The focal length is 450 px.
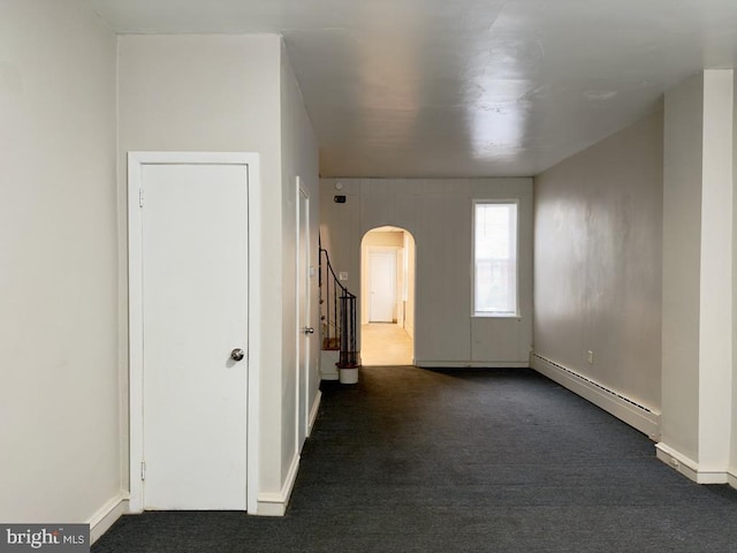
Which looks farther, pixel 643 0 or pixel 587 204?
pixel 587 204

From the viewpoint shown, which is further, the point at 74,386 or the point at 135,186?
the point at 135,186

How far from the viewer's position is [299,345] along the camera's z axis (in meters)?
3.44

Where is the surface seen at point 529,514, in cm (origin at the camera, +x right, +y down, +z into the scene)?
(95, 140, 263)

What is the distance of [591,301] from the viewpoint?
16.3 feet

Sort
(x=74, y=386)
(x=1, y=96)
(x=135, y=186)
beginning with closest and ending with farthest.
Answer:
(x=1, y=96), (x=74, y=386), (x=135, y=186)

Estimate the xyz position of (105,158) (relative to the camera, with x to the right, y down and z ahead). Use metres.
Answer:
(-1.44, -0.64, 2.45)

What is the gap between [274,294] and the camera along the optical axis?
2625 mm

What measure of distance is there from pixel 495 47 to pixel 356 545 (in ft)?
9.58

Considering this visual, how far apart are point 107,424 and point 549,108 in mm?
3941

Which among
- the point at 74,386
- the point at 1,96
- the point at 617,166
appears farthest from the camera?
the point at 617,166

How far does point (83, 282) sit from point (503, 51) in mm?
2716

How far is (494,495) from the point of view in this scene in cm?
285

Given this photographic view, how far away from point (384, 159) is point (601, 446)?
3.76 metres

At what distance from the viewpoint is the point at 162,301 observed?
259 centimetres

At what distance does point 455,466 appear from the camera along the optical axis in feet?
10.8

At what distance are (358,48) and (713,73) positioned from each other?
7.92 feet

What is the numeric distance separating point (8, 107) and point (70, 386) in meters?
1.25

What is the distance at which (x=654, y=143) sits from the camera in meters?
3.87

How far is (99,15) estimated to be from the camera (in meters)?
2.36

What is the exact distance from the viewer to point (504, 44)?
105 inches

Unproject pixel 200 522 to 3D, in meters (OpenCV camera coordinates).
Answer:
(-0.93, 1.37, 2.50)
